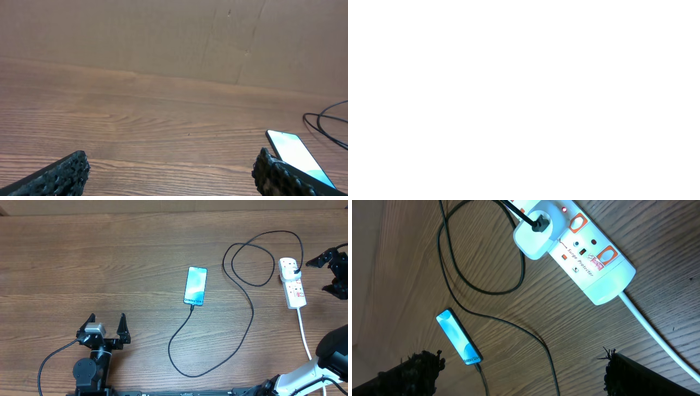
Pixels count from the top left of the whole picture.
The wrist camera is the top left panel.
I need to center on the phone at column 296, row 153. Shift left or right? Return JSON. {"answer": "right"}
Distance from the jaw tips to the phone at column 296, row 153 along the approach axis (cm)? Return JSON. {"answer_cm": 20.3}
